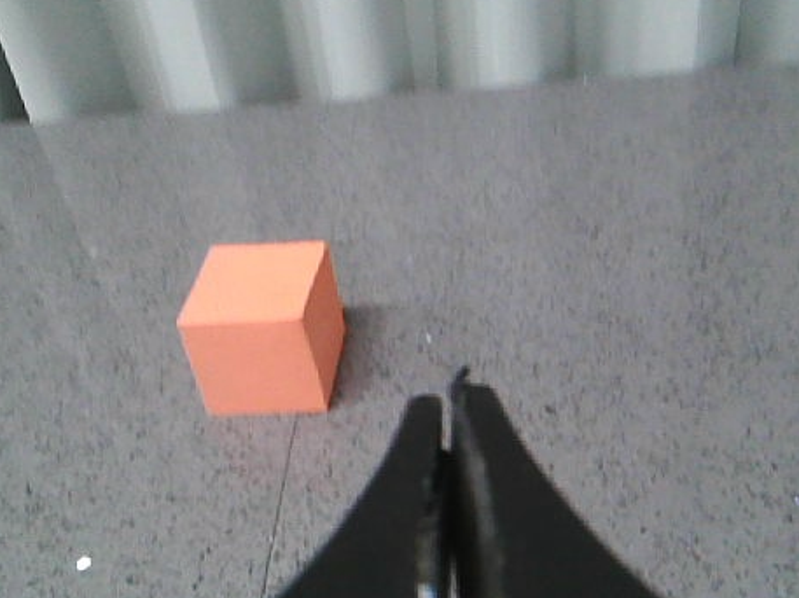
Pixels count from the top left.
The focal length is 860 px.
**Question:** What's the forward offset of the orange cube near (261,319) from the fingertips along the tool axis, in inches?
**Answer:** 10.2 inches

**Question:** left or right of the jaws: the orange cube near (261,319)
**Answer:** left

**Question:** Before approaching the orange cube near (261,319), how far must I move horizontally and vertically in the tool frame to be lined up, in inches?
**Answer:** left: 3.4 inches, down: 4.4 inches

